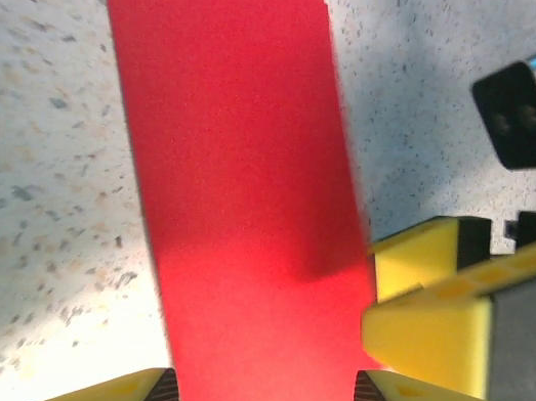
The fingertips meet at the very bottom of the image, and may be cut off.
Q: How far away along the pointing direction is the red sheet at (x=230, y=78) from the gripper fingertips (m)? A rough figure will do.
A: 0.08 m
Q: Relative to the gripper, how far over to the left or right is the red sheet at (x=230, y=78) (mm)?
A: left by 14 mm
